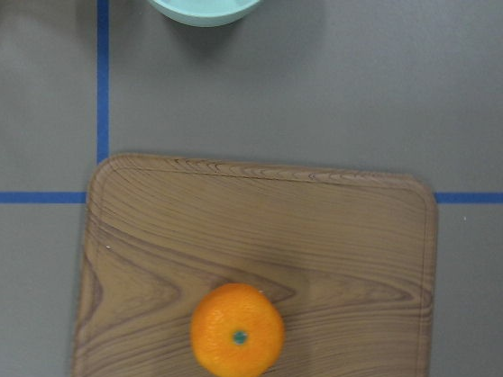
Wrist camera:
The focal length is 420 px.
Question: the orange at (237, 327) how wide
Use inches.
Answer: Probably around 2.8in.

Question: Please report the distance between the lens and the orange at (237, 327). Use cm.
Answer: Roughly 30.9cm from the viewpoint.

